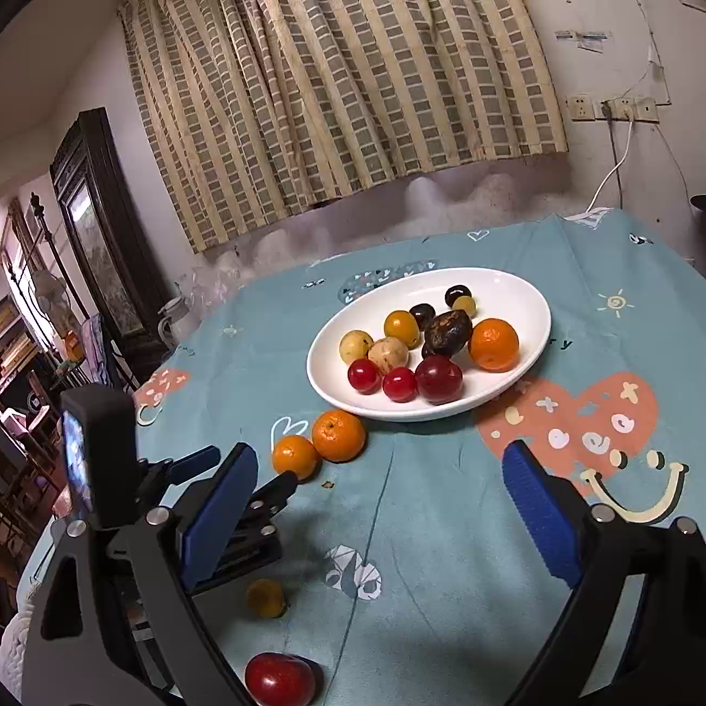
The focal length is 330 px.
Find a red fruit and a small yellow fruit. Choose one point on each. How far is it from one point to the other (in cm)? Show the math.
Red fruit: at (400, 383), depth ≈ 28.8 cm
Small yellow fruit: at (264, 594), depth ≈ 16.9 cm
Difference in the image plane ≈ 16.3 cm
Depth difference = 28.8 − 16.9 = 11.9 cm
Straight-line distance = √(difference in the image plane² + depth difference²) = √(16.3² + 11.9²) = 20.2 cm
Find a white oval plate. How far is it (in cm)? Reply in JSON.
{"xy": [502, 295], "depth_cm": 36.8}
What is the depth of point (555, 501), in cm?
7.7
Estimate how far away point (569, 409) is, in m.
0.230
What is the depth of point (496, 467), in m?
0.219
